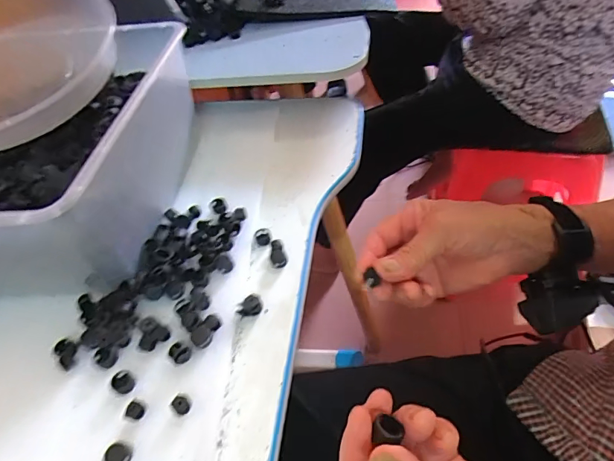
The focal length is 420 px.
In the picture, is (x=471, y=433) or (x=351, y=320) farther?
(x=351, y=320)

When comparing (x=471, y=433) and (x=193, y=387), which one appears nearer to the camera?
(x=193, y=387)

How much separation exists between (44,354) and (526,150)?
0.734 m

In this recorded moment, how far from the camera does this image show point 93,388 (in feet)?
1.227

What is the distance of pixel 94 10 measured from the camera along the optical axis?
47.8 cm

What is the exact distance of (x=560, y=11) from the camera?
0.536 m

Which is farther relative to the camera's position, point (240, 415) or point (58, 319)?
point (58, 319)

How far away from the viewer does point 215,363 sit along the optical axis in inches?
14.71

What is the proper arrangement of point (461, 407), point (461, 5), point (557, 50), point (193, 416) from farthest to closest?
point (461, 5), point (557, 50), point (461, 407), point (193, 416)

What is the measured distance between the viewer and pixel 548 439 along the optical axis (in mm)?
359

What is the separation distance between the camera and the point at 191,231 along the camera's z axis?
1.517 feet

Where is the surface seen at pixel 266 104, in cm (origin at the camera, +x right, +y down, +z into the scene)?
(-5.7, -18.9, 62.4)

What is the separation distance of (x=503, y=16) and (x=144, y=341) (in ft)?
1.995

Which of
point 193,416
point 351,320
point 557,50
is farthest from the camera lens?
point 351,320

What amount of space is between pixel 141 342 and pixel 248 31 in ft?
1.589

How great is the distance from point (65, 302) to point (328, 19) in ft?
1.671

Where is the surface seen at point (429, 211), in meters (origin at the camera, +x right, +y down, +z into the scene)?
(0.096, -0.016, 0.318)

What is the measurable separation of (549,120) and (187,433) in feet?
2.151

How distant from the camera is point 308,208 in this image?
0.492 metres

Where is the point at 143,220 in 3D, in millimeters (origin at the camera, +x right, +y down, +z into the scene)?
(-169, -13, 467)

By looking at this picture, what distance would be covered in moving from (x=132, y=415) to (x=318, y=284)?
2.870 ft

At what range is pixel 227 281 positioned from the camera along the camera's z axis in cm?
42.3

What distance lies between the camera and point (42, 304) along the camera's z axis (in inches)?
16.92
